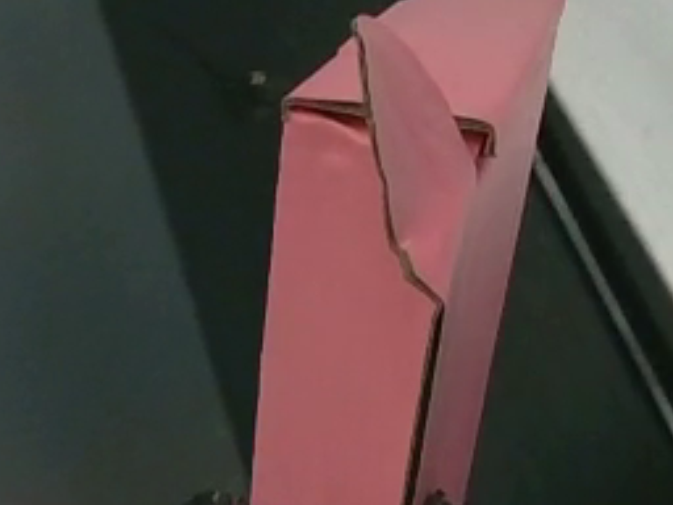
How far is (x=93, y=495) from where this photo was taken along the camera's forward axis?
39.3cm

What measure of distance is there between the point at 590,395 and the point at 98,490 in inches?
7.42

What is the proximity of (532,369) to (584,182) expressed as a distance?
0.188 feet

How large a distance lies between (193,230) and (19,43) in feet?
0.484

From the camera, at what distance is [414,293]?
116 millimetres

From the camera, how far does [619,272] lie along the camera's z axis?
302 millimetres

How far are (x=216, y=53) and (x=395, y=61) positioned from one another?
0.287m

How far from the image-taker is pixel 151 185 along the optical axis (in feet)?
1.321

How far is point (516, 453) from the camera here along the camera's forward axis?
309 millimetres

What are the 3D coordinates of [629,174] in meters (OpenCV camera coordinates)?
(0.086, -0.023, 0.303)

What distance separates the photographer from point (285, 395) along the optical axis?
0.426 ft

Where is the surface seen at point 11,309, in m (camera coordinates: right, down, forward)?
(-0.134, 0.022, 0.433)

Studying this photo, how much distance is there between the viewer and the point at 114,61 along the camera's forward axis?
0.427 meters

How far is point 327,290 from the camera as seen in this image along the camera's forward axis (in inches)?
4.80

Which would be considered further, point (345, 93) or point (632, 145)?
point (632, 145)

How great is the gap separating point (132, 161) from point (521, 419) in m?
0.188

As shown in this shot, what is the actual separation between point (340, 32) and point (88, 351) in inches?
6.15

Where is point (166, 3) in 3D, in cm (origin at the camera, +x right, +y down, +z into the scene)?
(-6.9, -10.1, 41.3)

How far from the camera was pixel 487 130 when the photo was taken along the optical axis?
0.124 metres
